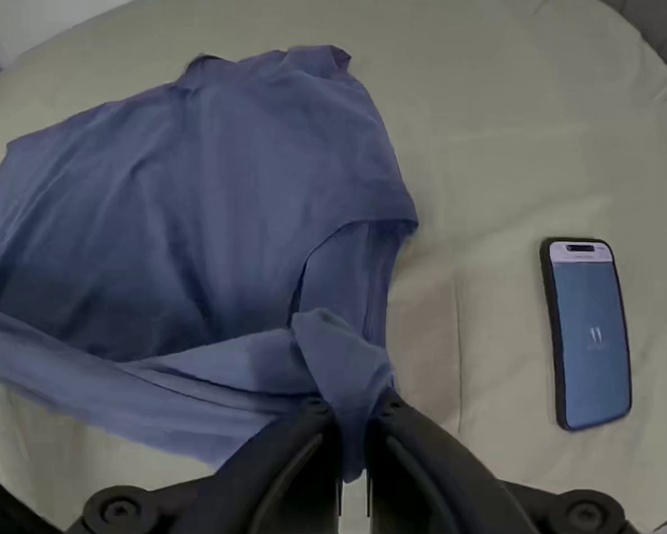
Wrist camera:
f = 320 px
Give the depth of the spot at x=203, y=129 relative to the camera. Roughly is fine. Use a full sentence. Looking through the camera, the spot at x=203, y=129 is about 269 millimeters away.
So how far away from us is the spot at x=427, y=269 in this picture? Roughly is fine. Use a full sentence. In camera coordinates, the spot at x=427, y=269 has a depth of 226 millimeters.
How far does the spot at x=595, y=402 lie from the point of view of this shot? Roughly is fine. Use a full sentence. The z-distance from the camera to the spot at x=595, y=402 is 171 millimeters.
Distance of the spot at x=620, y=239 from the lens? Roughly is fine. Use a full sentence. The camera is separated from the spot at x=620, y=239 by 210 millimeters.
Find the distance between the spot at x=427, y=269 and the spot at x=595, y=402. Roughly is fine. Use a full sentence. As the crow flies, the spot at x=427, y=269 to the spot at x=595, y=402 is 170 millimeters.
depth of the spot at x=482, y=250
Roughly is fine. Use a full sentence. Relative to the camera, the spot at x=482, y=250 sits at a depth of 226 millimeters.
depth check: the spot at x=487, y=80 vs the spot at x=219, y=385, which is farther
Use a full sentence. As for the spot at x=487, y=80 and the spot at x=219, y=385, the farther away is the spot at x=487, y=80.
